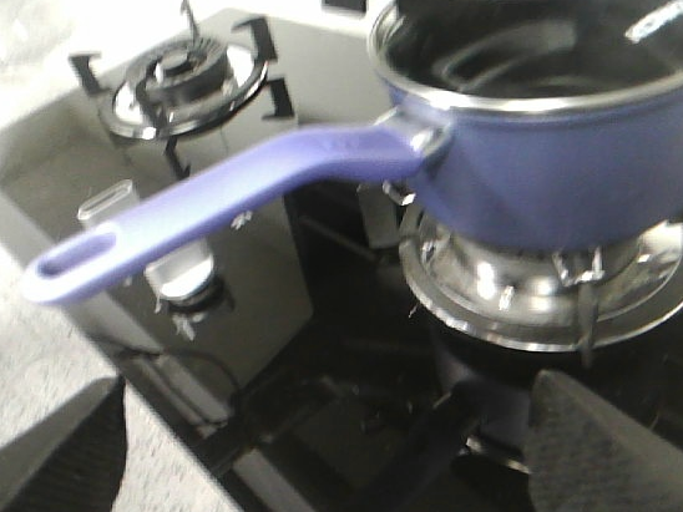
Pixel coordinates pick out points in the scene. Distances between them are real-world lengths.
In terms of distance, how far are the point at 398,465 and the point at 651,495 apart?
268 mm

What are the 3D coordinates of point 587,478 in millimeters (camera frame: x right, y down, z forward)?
(36, 33, 92)

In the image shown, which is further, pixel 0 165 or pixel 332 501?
pixel 0 165

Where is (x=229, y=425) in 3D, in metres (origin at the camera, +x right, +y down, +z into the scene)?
(-0.068, 0.103, 0.372)

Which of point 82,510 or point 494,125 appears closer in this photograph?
point 82,510

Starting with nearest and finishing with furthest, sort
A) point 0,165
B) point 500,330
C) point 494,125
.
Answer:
point 494,125 < point 500,330 < point 0,165

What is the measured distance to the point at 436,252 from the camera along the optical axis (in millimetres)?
416

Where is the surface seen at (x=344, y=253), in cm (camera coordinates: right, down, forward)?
(0.2, -0.2, 45.8)

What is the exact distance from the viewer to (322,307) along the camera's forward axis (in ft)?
1.40

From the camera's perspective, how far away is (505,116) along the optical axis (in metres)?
0.26

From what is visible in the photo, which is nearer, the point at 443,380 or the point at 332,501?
the point at 332,501

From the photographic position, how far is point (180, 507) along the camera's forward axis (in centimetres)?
33.9

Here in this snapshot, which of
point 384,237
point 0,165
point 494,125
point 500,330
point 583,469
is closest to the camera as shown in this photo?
point 583,469

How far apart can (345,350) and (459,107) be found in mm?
186

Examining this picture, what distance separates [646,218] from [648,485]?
0.820ft

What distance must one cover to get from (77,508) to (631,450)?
92mm

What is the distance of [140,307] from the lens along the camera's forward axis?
17.95 inches

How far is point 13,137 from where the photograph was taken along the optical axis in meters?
0.72

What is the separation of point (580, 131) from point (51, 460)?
0.23m

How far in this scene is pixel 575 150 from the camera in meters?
0.27

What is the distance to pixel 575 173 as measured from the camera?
10.88 inches

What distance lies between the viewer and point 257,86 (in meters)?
0.64

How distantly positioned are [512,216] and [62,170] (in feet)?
1.70
